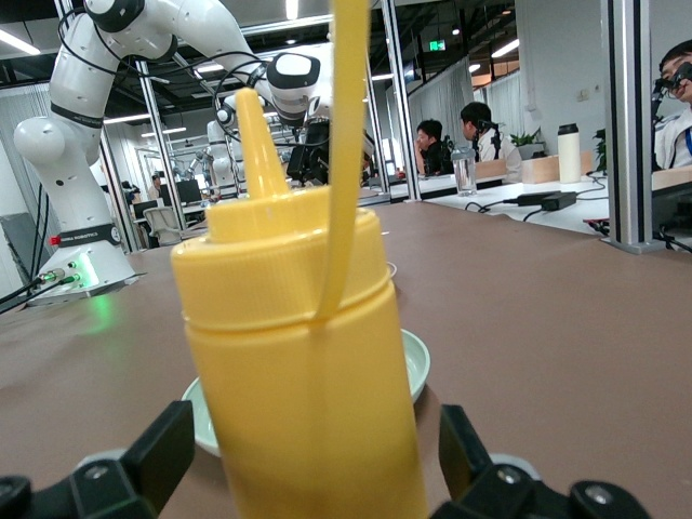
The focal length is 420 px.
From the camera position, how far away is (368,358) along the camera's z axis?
4.14 inches

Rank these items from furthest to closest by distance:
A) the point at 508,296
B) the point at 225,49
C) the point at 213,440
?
the point at 225,49, the point at 508,296, the point at 213,440

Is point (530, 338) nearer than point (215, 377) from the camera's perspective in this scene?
No

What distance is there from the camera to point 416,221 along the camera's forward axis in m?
1.20

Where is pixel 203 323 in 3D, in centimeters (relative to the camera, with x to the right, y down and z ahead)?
(-3.5, 1.5, 10.2)

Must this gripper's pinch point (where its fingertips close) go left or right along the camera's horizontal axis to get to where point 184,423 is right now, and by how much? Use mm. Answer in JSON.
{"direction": "left", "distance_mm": 45}

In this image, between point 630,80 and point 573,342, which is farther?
point 630,80

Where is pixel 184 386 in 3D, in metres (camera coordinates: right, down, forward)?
(-0.160, 0.122, 0.406)

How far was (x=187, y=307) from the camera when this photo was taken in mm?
105

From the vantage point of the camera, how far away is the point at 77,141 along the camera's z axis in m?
0.93

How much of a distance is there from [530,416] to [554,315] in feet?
0.58

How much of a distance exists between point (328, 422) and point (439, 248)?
72.9 cm

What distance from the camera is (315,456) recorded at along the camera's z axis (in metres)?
0.10

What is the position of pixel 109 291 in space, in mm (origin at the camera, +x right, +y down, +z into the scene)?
(-545, 68, 948)

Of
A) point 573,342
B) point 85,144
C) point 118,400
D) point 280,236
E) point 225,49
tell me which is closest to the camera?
point 280,236

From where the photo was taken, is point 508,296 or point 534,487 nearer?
point 534,487

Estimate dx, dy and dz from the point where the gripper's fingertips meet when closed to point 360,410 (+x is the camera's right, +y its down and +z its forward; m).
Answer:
(0.014, -0.022, -0.058)

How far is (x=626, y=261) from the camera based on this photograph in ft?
1.79

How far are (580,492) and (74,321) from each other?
0.83 m

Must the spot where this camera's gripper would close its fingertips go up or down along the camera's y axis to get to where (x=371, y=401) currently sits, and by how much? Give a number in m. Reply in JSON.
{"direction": "up", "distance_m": 0.024}

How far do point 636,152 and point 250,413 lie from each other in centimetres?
64.4

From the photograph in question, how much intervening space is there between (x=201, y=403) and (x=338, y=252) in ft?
0.94

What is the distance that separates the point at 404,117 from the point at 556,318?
1450mm

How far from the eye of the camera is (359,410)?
0.347 ft

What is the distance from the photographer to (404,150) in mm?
1755

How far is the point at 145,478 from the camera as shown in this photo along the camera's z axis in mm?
114

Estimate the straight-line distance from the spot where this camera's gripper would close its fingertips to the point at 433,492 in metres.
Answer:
0.11
